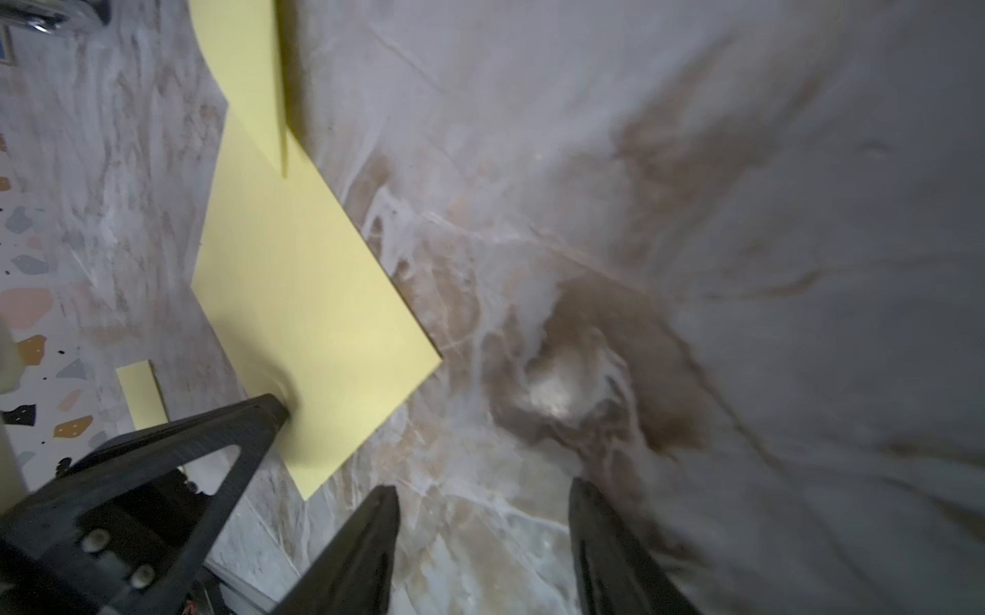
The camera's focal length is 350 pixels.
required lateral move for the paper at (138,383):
left
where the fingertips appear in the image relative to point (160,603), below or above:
above
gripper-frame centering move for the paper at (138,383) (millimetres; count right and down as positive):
(-344, 127)
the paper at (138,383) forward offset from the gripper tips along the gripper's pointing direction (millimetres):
206
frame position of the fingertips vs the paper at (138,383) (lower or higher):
lower
